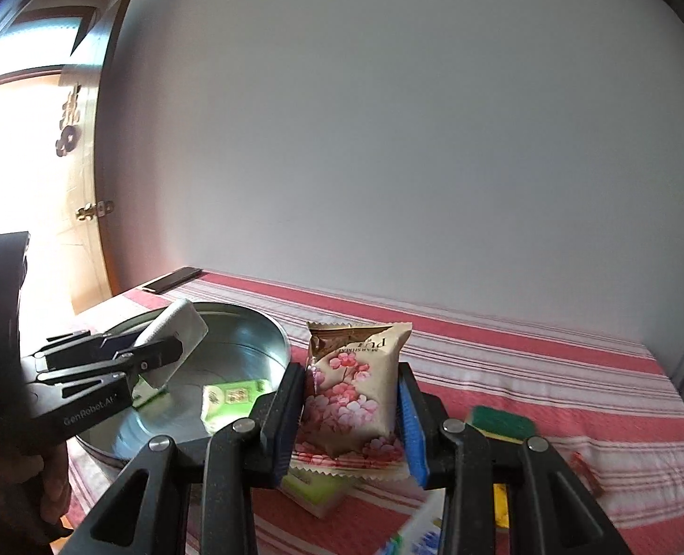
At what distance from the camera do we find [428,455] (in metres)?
0.07

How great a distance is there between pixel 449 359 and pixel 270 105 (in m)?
0.55

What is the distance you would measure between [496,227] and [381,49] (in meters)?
0.35

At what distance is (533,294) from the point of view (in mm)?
383

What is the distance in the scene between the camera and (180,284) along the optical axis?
0.59 metres

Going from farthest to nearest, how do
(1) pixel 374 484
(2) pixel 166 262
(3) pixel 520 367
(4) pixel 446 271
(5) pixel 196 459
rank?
(2) pixel 166 262
(4) pixel 446 271
(3) pixel 520 367
(1) pixel 374 484
(5) pixel 196 459

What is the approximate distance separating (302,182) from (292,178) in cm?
2.3

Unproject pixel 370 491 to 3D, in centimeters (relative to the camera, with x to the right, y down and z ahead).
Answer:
(2.2, 15.9, 17.1)

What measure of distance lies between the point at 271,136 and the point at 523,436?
0.60 meters

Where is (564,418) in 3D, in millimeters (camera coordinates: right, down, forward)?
(230, 140, 203)

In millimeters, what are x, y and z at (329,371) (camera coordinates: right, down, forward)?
(-5, 36, 106)

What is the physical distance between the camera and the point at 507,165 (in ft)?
1.14

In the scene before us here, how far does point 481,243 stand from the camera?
40.1 cm

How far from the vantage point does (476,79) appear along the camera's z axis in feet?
1.06

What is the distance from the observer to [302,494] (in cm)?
15.2

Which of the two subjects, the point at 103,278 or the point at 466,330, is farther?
the point at 103,278

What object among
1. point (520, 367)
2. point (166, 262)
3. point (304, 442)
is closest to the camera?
point (304, 442)

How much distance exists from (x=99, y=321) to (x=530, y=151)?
0.76 meters

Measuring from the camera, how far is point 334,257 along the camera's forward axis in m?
0.53

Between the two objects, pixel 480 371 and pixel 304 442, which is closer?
pixel 304 442

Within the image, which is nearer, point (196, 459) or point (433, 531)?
point (196, 459)

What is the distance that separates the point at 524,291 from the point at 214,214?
0.64 metres

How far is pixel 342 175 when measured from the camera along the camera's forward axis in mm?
477
